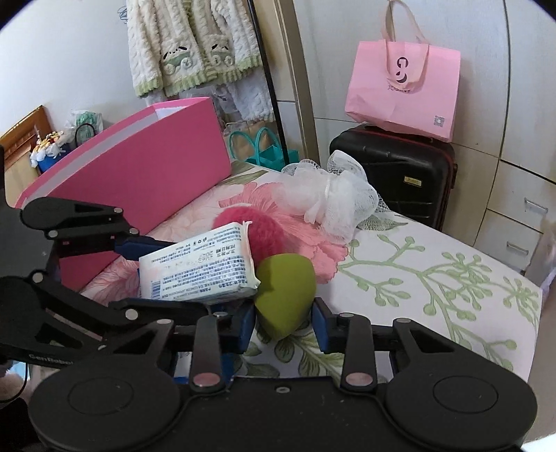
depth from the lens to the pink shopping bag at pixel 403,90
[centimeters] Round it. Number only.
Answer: 53
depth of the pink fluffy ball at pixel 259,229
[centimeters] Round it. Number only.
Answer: 18
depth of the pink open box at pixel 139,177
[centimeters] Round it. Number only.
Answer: 24
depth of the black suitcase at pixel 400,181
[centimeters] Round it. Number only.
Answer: 61
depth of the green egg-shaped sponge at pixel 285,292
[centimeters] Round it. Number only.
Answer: 13
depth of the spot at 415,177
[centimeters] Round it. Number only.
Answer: 57
